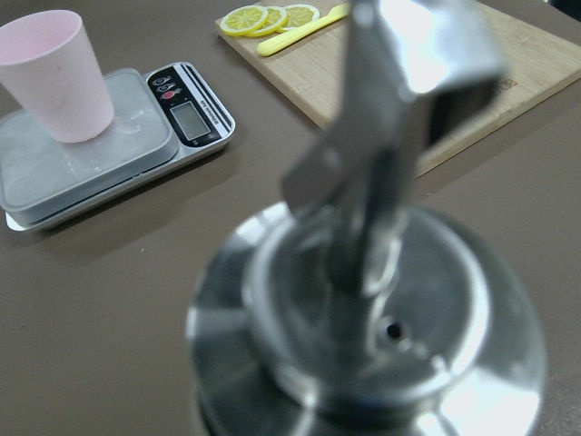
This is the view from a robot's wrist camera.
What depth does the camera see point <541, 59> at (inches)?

15.1 in

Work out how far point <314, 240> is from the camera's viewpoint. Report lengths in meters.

0.128 m

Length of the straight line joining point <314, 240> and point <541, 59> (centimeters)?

36.9 cm

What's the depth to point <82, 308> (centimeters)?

30.4 cm

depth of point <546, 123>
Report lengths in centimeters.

35.6 cm

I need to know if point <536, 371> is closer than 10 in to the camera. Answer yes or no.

yes

